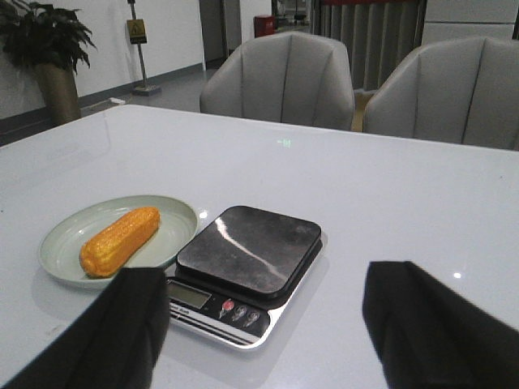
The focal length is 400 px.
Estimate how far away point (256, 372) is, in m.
0.357
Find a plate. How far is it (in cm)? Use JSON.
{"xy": [60, 247], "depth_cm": 52.3}
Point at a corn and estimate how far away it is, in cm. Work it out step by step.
Location: (107, 251)
Opposite edges: (109, 226), (132, 253)
Apparent span = √((132 - 109)² + (253 - 226)²) = 35 px
Actual span ≈ 4.4 cm
Distance = focal length · actual span / apparent span = 400 · 4.4 / 35 = 50.3 cm
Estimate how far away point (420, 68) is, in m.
1.074
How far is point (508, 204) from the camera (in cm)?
59.9
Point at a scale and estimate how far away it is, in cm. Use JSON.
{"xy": [233, 279], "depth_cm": 41.0}
